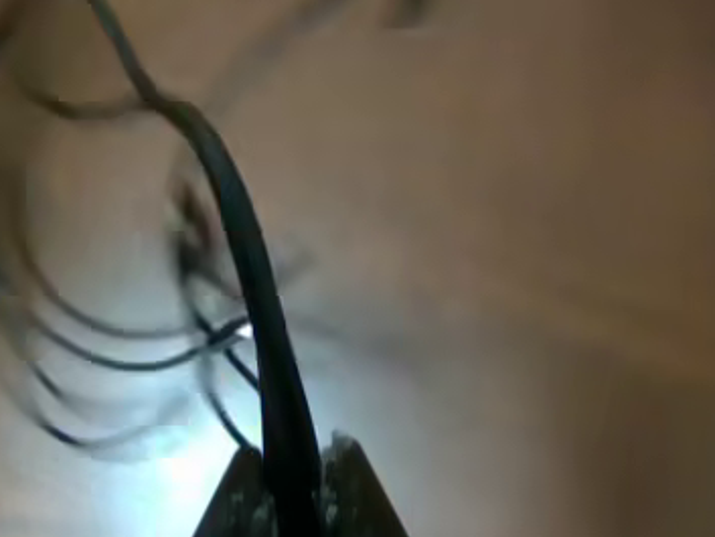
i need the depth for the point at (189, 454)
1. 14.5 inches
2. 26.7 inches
1. 14.5 inches

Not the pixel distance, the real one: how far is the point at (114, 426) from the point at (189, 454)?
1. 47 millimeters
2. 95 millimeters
1. 47 millimeters

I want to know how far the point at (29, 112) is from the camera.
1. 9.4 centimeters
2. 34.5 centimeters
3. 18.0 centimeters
2. 34.5 centimeters

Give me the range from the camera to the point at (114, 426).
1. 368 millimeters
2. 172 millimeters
1. 368 millimeters

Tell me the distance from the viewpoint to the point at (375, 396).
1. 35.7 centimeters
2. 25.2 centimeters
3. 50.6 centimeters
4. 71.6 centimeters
1. 35.7 centimeters

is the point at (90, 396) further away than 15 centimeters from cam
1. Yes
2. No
1. Yes

